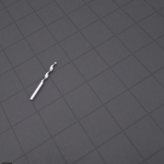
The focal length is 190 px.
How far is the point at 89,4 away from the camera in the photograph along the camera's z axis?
10.66 inches

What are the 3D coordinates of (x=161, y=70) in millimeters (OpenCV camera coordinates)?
(89, -14, 230)

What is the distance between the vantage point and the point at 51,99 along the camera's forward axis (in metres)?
0.216

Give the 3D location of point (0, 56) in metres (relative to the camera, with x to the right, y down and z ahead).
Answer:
(-0.107, -0.033, 0.239)

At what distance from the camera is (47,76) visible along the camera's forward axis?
0.738 ft

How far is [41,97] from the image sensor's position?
21.7cm

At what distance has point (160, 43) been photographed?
0.245 meters

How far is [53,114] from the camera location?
0.209 m

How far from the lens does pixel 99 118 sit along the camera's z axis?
0.208 m

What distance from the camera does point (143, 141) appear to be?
19.9 cm

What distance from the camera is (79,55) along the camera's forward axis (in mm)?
239
